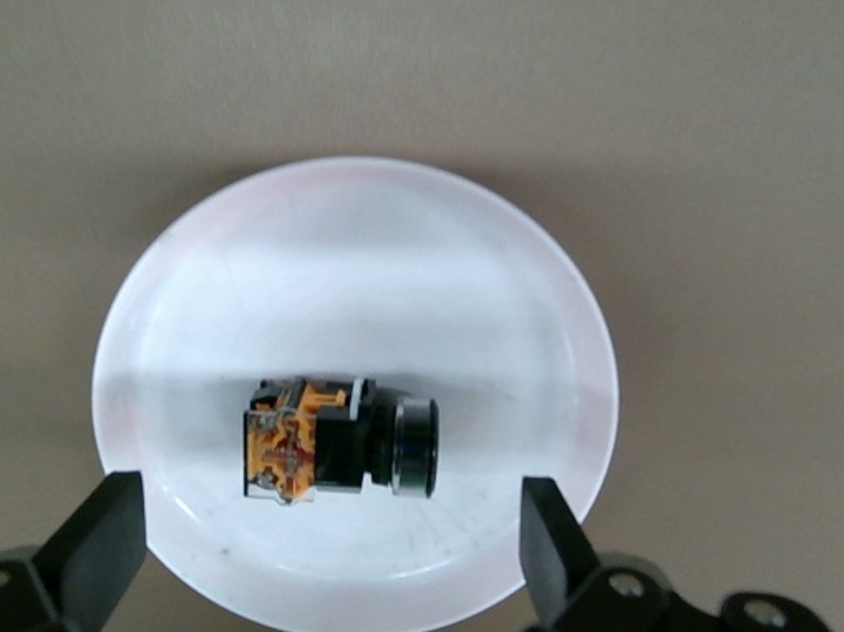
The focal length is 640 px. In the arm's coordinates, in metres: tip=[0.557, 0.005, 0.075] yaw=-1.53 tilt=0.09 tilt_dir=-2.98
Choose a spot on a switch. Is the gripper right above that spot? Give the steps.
Switch: at (335, 440)
Where the gripper would land: (345, 399)
Offset right in the image ~ -0.003 m
Offset up in the image ~ -0.011 m
Image right, in the arm's axes = (cos(yaw), sin(yaw)) = (cos(-1.53), sin(-1.53)) = (0.041, -0.999)
Image up, in the arm's axes = (-sin(yaw), cos(yaw)) = (0.999, 0.041)
Move = offset right * image right + offset up * image up = -0.003 * (0.041, -0.999) + (-0.011) * (0.999, 0.041) = (-0.011, 0.003) m
New position = tip + move = (0.557, 0.005) + (-0.011, 0.003) = (0.546, 0.008) m
Length of the move = sqrt((-0.011)**2 + 0.003**2) = 0.011 m
Lined up (within 0.02 m)? 0.011 < 0.02, so yes
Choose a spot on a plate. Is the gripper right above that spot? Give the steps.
Plate: at (344, 256)
Where the gripper would land: (345, 399)
Offset right in the image ~ 0.000 m
Offset up in the image ~ 0.047 m
Image right, in the arm's axes = (cos(yaw), sin(yaw)) = (cos(-1.53), sin(-1.53)) = (0.041, -0.999)
Image up, in the arm's axes = (-sin(yaw), cos(yaw)) = (0.999, 0.041)
Move = offset right * image right + offset up * image up = 0.000 * (0.041, -0.999) + 0.047 * (0.999, 0.041) = (0.047, 0.002) m
New position = tip + move = (0.557, 0.005) + (0.047, 0.002) = (0.604, 0.007) m
Length of the move = sqrt(0.047**2 + 0.002**2) = 0.047 m
Lined up (within 0.02 m)? 0.047 >= 0.02, so no
